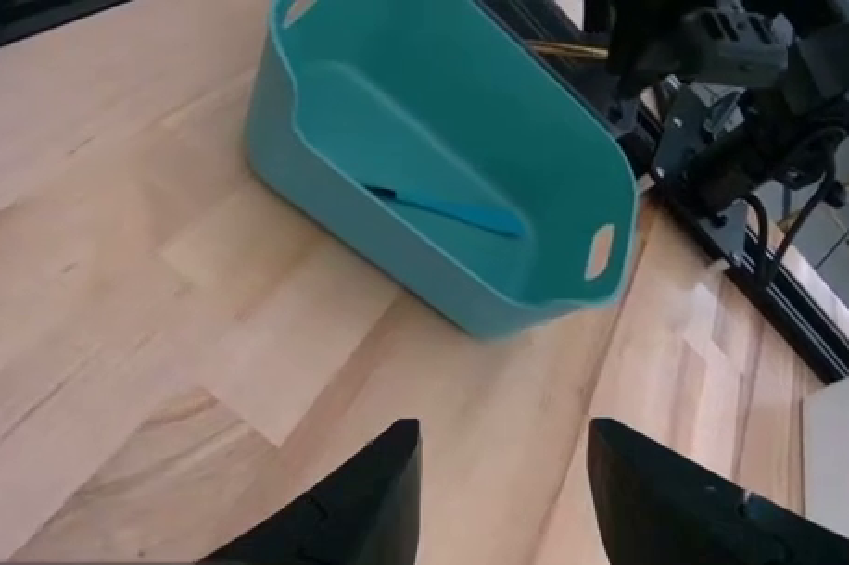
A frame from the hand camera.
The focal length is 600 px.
Could you work out the full three-part move from my fingertips to the teal plastic tray at (x=410, y=104) in centimetres? Roughly is fine.
4 centimeters left, 6 centimeters up, 32 centimeters forward.
